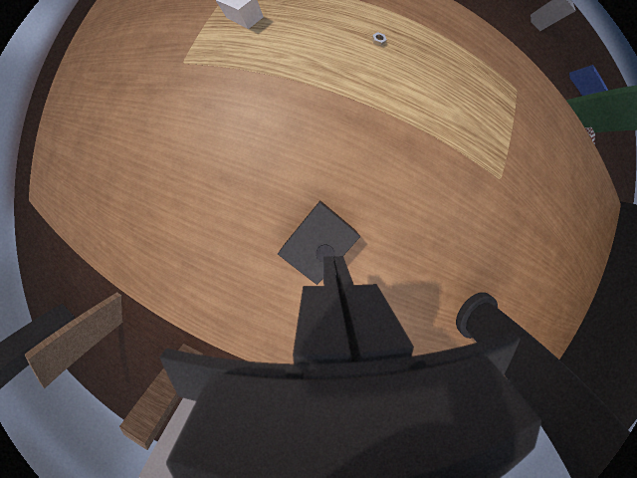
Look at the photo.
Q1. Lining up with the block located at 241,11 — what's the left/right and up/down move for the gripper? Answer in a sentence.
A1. Aligning the claw with the block located at 241,11 in the gripper's own frame takes 12.2 cm left and 33.6 cm up.

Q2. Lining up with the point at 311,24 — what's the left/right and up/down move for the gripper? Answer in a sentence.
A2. Aligning the claw with the point at 311,24 in the gripper's own frame takes 2.2 cm left and 33.1 cm up.

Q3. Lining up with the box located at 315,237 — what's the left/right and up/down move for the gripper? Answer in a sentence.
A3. Aligning the claw with the box located at 315,237 in the gripper's own frame takes 1.4 cm left and 0.2 cm up.

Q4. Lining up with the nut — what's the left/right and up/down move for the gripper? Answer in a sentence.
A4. Aligning the claw with the nut in the gripper's own frame takes 7.9 cm right and 29.2 cm up.

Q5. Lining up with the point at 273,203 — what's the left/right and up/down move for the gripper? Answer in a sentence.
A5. Aligning the claw with the point at 273,203 in the gripper's own frame takes 7.2 cm left and 4.0 cm up.

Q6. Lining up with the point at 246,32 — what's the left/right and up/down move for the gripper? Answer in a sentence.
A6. Aligning the claw with the point at 246,32 in the gripper's own frame takes 12.5 cm left and 32.8 cm up.

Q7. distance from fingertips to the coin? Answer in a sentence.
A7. The straight-line distance between the gripper tips and the coin is 11.3 cm.

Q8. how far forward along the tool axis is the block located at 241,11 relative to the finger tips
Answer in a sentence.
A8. Only counting the approach direction, the block located at 241,11 is forward of the fingertip plane by 10.9 cm.

